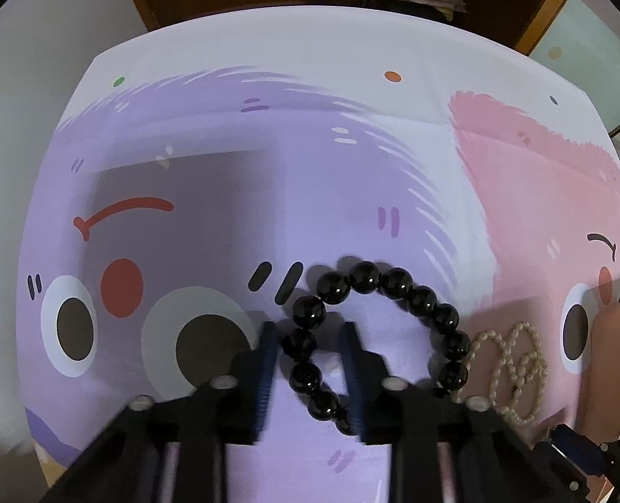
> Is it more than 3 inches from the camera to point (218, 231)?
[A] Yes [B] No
A
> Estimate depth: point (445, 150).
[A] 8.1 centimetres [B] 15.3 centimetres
B
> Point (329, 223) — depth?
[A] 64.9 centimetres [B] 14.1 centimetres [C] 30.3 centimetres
B
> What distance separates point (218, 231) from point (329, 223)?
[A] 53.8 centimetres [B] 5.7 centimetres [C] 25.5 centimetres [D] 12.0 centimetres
B
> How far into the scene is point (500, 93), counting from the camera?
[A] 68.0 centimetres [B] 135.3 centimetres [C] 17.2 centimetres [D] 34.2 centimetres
C
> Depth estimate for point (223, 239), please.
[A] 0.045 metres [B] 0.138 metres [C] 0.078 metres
B
